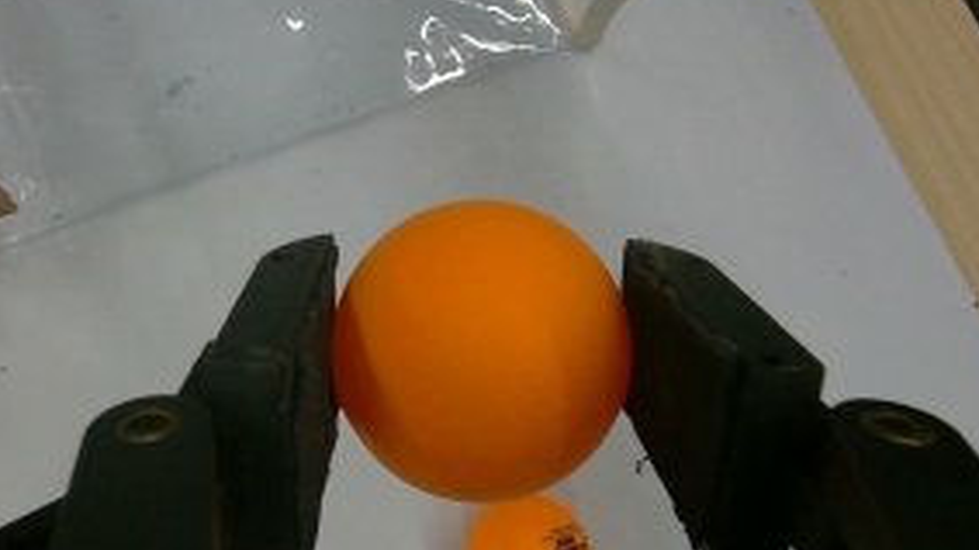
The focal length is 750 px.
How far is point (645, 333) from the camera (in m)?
0.088
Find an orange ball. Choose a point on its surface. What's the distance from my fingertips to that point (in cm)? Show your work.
Where the fingertips would meet: at (476, 299), depth ~ 11.2 cm
Orange ball: at (482, 347), depth ~ 8.1 cm
Forward = object depth - fingertip depth = 8.1 - 11.2 = -3.1 cm
Right of the fingertips ~ -0.2 cm
Down from the fingertips ~ 0.3 cm
Straight-line distance = sqrt(forward**2 + right**2 + down**2) = sqrt((-3.1)**2 + (-0.2)**2 + 0.3**2) = 3.1 cm
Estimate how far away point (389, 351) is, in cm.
8.4
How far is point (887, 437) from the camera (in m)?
0.065
